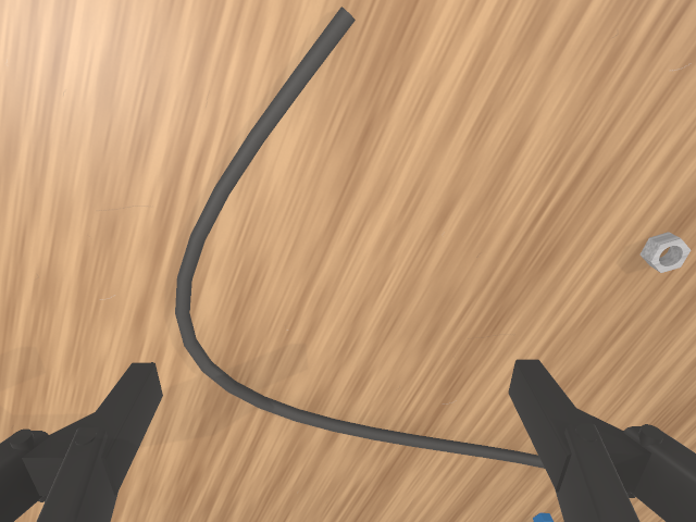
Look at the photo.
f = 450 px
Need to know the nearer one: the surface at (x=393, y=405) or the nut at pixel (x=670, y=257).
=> The nut at pixel (x=670, y=257)
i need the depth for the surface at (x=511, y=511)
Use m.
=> 0.249 m
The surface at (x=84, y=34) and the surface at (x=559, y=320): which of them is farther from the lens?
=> The surface at (x=559, y=320)
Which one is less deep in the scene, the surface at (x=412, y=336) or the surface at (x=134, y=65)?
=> The surface at (x=134, y=65)
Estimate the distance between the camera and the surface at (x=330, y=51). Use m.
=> 0.137 m
